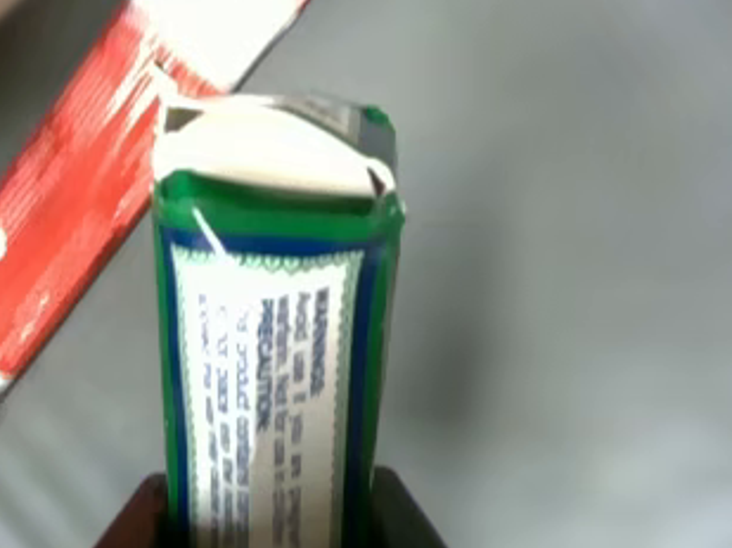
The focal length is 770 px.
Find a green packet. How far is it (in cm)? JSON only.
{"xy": [275, 200], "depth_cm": 6.4}
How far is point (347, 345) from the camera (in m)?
0.069
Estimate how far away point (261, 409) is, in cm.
7.0
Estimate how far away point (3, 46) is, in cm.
17.3
